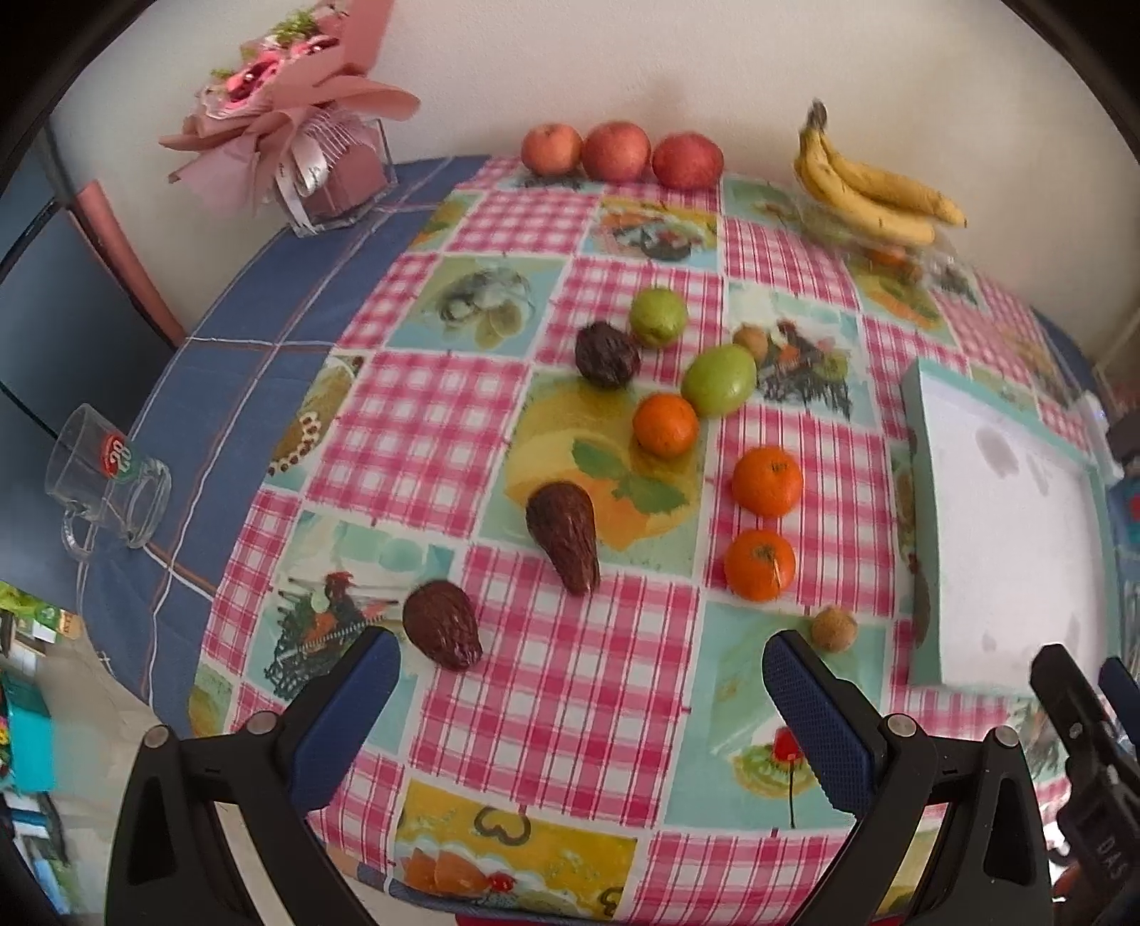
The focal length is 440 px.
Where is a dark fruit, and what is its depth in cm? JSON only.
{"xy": [607, 358], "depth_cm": 23.9}
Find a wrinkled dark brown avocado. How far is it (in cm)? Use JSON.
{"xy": [560, 509], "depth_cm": 20.4}
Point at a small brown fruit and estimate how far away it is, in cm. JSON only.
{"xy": [833, 628], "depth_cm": 18.2}
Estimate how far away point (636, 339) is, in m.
0.282
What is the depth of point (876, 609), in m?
0.201
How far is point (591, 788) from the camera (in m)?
0.171
